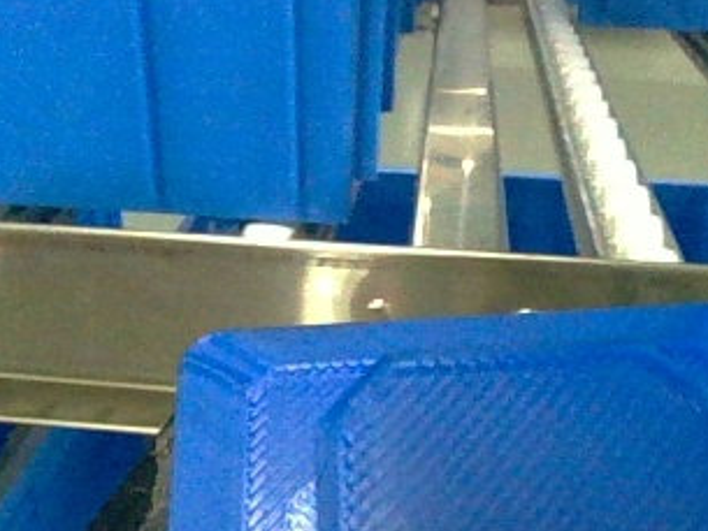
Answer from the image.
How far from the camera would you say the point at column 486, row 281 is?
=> 35.9 centimetres.
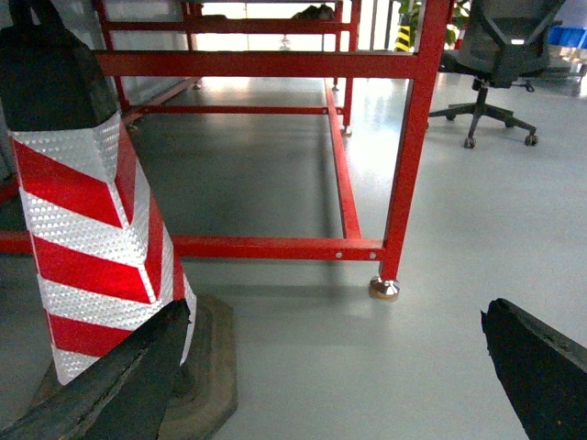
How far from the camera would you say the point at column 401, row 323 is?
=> 87.4 centimetres.
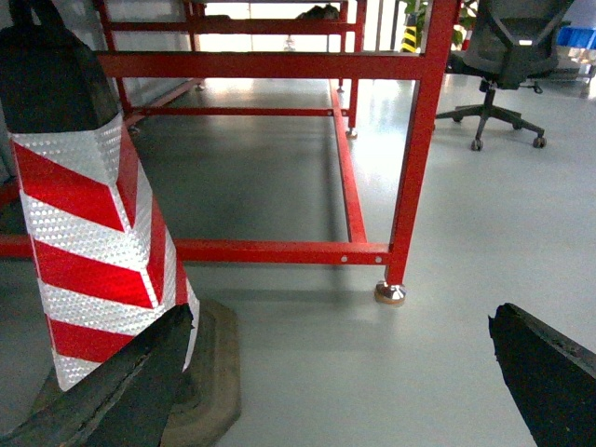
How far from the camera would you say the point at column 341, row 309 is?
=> 93.0 centimetres.
